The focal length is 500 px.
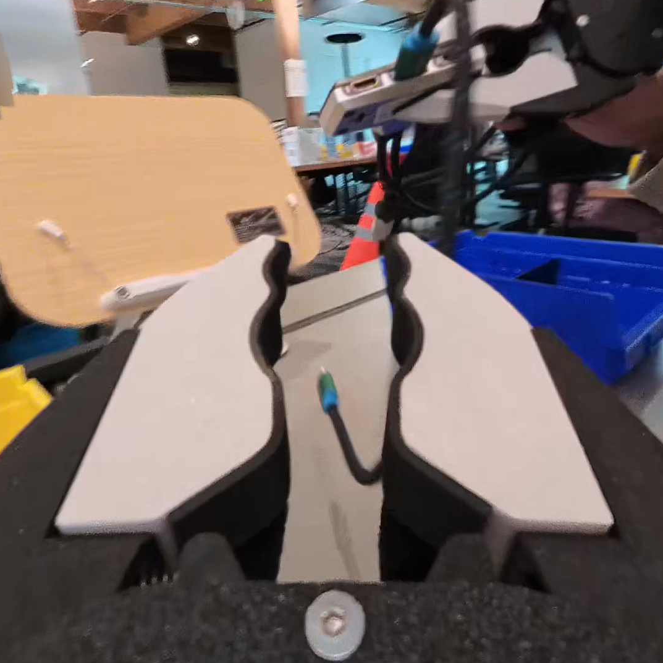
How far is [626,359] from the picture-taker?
1.480 feet

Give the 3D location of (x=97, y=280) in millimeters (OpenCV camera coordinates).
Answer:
(-212, -52, 458)

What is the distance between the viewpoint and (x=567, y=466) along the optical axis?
0.230 ft

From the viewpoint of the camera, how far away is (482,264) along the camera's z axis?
29.08 inches

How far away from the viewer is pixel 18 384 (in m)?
0.383

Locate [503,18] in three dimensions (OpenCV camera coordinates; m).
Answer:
(0.099, -0.182, 0.264)

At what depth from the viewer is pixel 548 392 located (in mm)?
80

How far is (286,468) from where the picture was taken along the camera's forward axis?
7.9 cm

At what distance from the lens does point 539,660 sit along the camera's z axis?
0.164 ft

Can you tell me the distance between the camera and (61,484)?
0.229 feet

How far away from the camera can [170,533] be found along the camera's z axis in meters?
0.066
